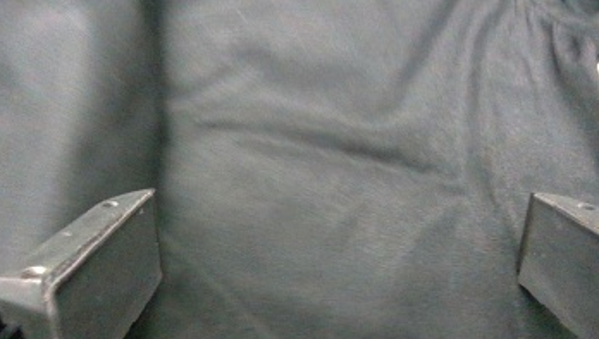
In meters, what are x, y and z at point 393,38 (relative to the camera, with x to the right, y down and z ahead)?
(0.033, -0.046, 0.133)

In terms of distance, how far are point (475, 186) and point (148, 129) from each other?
0.299ft

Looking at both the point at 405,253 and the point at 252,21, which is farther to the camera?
the point at 252,21

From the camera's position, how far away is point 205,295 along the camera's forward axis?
88 millimetres

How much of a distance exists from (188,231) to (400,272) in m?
0.05

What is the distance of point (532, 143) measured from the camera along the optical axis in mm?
97

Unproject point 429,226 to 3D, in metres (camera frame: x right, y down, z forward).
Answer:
(0.032, 0.014, 0.091)

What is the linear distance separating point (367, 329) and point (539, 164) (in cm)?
6.1

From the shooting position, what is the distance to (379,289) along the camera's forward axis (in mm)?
85

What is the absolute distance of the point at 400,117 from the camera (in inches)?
4.71

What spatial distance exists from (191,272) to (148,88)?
0.06 metres

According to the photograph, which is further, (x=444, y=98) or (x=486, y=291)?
(x=444, y=98)

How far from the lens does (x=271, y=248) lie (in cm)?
9.5

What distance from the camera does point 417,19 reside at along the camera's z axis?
0.14 metres

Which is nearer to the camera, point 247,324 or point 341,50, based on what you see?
point 247,324

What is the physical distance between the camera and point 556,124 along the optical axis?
106mm

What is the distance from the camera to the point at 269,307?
85 millimetres

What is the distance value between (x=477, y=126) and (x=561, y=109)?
22mm

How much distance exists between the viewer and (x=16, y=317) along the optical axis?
5.5 centimetres

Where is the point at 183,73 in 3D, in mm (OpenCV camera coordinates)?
(-36, -30, 118)
